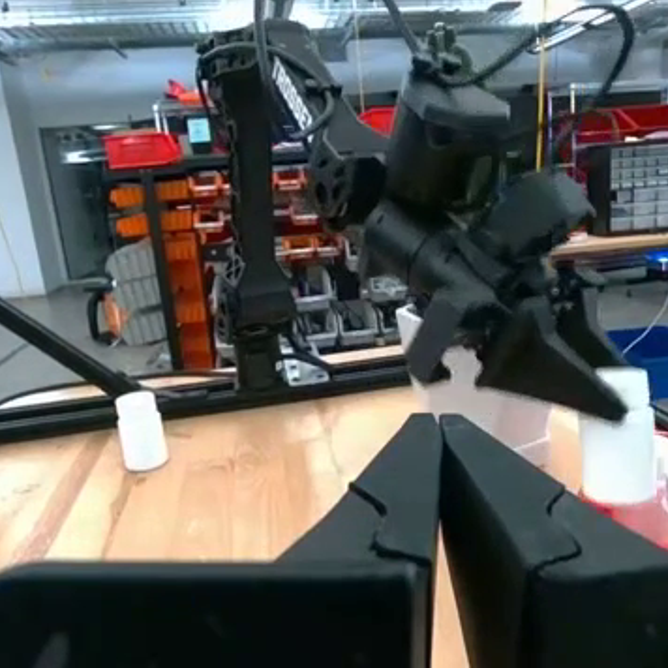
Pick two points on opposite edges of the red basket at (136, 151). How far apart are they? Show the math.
True span ~ 29.8 cm
Edge pixels: (106, 152), (179, 148)
Span in the image = sqrt((179 - 106)**2 + (152 - 148)**2) = 73 px
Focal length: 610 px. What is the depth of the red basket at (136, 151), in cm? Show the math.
Depth = focal length * true span / span in the image = 610 * 29.8 / 73 = 249.0 cm
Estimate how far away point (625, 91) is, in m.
4.737
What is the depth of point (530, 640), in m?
0.060
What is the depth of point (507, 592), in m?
0.067
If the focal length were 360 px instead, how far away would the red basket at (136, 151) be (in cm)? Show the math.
Depth = focal length * true span / span in the image = 360 * 29.8 / 73 = 147.0 cm
